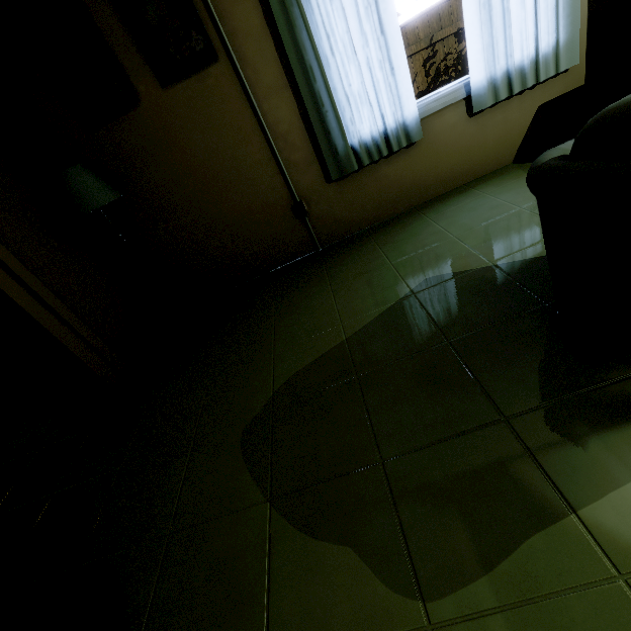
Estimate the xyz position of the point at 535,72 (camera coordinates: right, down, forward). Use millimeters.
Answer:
(1798, -1984, 2646)

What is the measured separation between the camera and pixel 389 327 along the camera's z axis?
192 centimetres

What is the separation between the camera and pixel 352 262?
110 inches

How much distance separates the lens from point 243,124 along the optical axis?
2693 mm

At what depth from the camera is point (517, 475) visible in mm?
1065

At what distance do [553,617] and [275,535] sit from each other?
2.87ft

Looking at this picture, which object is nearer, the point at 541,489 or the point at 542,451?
the point at 541,489

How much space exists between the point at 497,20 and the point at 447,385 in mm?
2836

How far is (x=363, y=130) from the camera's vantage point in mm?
2746

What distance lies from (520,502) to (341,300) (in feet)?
5.23

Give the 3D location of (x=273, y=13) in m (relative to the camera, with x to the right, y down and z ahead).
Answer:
(-0.29, -2.13, 2.31)

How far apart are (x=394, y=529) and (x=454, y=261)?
5.49ft

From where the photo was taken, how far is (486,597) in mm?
874

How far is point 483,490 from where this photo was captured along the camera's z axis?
1.07m

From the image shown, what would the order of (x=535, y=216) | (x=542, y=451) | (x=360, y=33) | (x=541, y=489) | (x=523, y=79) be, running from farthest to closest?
1. (x=523, y=79)
2. (x=360, y=33)
3. (x=535, y=216)
4. (x=542, y=451)
5. (x=541, y=489)

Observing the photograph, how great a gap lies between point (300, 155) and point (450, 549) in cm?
288

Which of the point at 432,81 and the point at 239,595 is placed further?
the point at 432,81

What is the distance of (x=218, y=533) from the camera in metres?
1.34

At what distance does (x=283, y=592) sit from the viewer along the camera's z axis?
3.54ft

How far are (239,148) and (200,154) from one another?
0.33 m

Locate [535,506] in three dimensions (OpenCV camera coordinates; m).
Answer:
(0.68, 0.59, 0.98)

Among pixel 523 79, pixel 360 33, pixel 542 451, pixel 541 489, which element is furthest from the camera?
pixel 523 79

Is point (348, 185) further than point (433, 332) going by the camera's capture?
Yes
